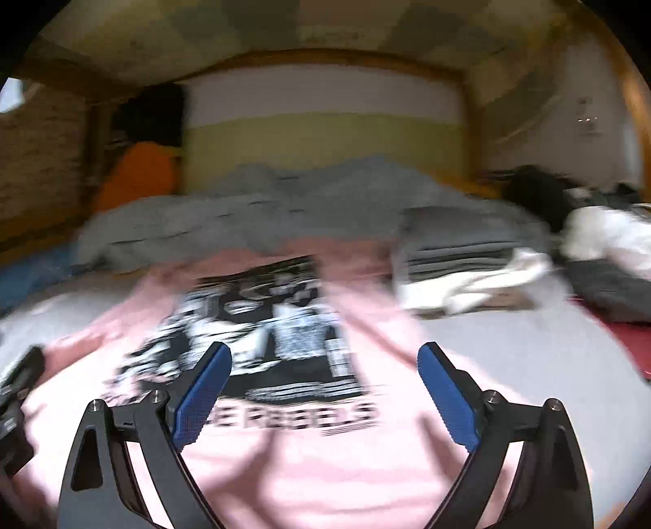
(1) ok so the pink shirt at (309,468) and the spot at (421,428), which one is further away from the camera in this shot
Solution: spot at (421,428)
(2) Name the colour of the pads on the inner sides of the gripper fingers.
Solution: The pads are blue.
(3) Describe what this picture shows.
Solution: A pink shirt with a printed graphic lies spread out on a bed, with folded clothes and a crumpled grey blanket behind it and two black gripper fingers in the foreground.
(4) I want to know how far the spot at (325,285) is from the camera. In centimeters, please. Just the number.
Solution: 35
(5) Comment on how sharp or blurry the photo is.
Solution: The photo is somewhat soft, with fine details blurred.
